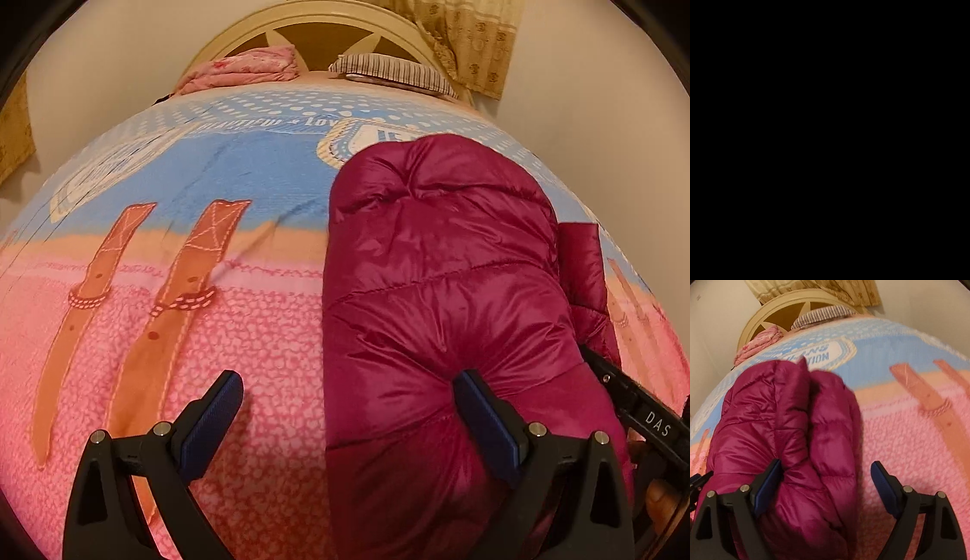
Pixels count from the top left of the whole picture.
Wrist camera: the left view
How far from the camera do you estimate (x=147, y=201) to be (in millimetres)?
222

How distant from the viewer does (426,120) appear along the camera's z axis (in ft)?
1.756

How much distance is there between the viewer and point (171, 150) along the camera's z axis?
30.9cm

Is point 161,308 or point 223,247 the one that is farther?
point 223,247

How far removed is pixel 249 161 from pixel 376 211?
0.230m

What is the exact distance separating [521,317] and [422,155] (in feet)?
0.392

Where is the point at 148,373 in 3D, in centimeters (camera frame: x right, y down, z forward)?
(-12.0, 4.6, 12.2)

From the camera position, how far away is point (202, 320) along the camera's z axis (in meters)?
0.150

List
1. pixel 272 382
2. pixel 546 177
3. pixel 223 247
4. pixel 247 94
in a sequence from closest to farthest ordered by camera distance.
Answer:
pixel 272 382, pixel 223 247, pixel 546 177, pixel 247 94

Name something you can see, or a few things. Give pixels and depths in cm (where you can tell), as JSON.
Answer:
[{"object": "headboard", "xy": [311, 26]}, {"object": "bedspread", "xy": [215, 345], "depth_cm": 14.3}, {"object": "jacket", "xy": [453, 302], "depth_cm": 11.2}]

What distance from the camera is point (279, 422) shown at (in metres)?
0.122

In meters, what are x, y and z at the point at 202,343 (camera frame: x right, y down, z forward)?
(-0.087, 0.028, 0.141)

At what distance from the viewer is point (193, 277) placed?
169 millimetres

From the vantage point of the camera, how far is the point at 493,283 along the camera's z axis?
0.373ft

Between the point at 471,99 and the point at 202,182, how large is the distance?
1734 millimetres

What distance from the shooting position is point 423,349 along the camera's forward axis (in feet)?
0.352

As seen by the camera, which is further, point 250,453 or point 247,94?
point 247,94

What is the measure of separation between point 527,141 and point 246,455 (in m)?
2.235
